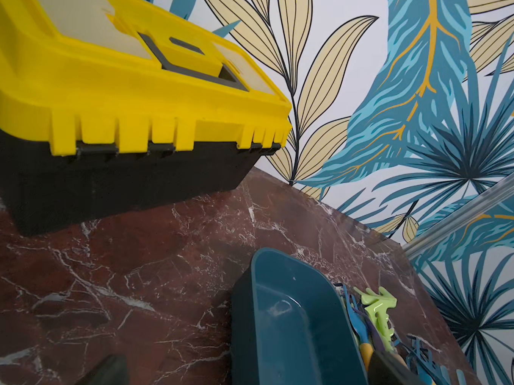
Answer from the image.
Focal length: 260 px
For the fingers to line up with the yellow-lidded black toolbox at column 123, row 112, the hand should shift 9.2 cm left.
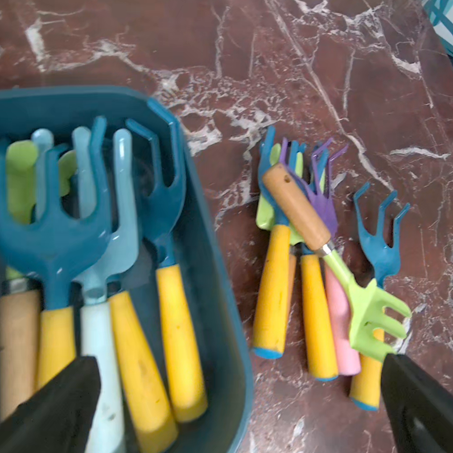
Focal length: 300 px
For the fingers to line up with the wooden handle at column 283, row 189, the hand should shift 3.8 cm right.
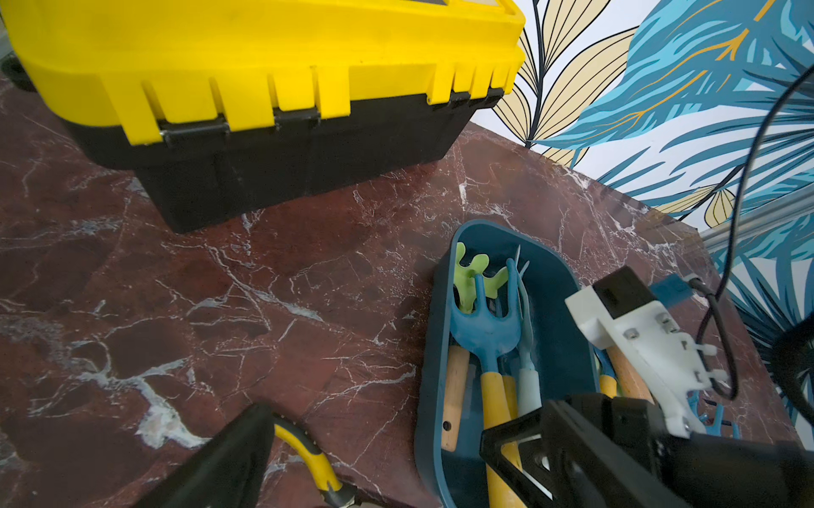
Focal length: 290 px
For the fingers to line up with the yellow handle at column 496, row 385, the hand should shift 8.0 cm right.
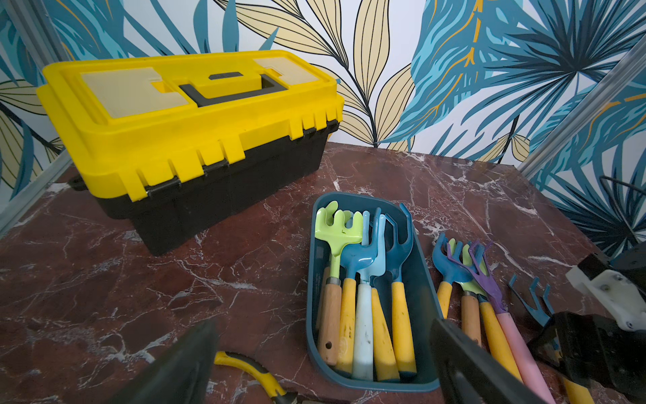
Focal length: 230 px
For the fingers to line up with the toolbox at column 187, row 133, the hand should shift 13.9 cm left.
